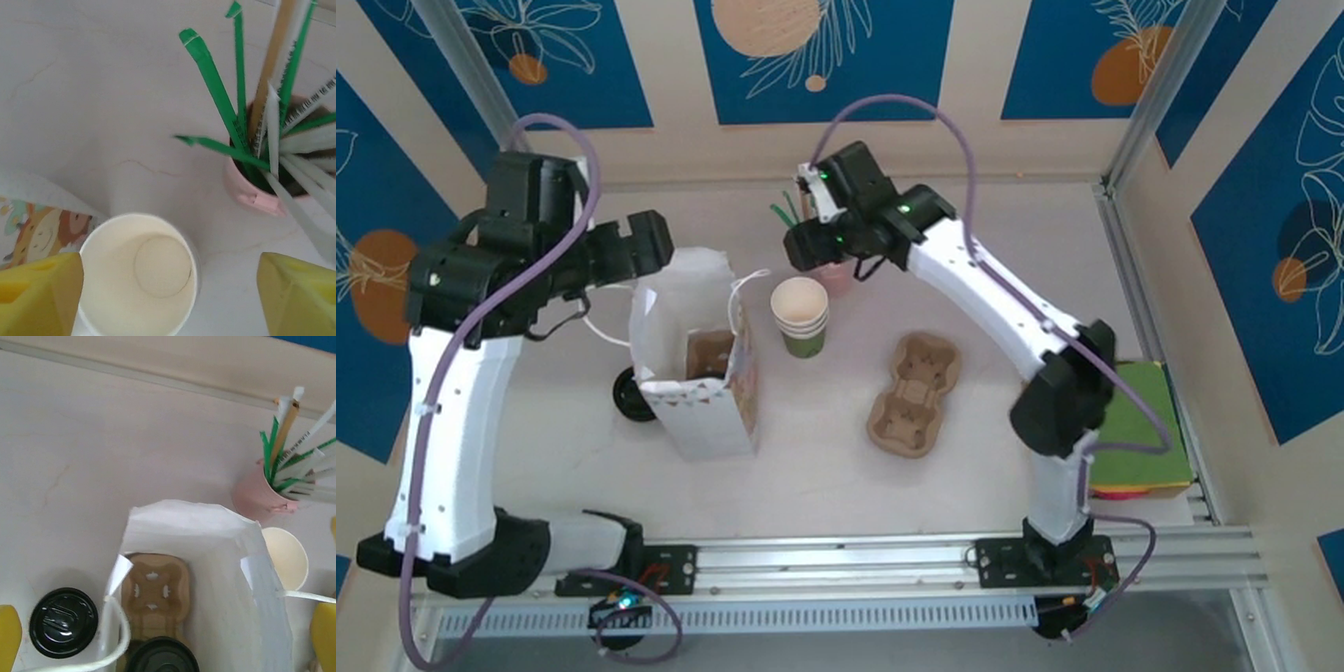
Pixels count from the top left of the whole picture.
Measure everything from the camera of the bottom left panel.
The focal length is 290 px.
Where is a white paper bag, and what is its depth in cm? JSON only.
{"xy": [218, 557], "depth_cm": 33.7}
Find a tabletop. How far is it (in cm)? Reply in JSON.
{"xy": [57, 461], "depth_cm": 50.8}
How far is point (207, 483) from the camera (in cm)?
55.3
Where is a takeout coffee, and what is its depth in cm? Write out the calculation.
Position in the image: (161, 669)
Endpoints: (126, 662), (196, 662)
Size in pixels = 196 − 126 = 70 px
Real size ≈ 8.0 cm
Distance = focal length × real size ÷ size in pixels = 290 × 8.0 ÷ 70 = 33.1 cm
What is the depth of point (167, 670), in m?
0.320
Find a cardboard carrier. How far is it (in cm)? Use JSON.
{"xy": [153, 590], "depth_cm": 46.6}
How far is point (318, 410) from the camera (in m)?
0.686
